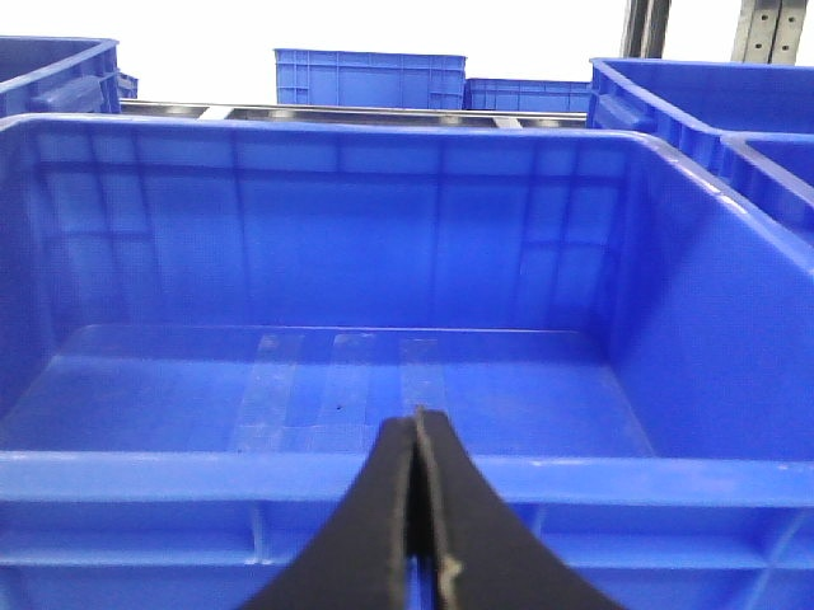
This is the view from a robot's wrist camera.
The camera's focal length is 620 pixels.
(1) How far is the box at (318,478) from the end effector fingertips? It may not be in the frame, in which case answer "null".
Solution: 0.034 m
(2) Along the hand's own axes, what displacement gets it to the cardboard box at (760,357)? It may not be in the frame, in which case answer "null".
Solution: null
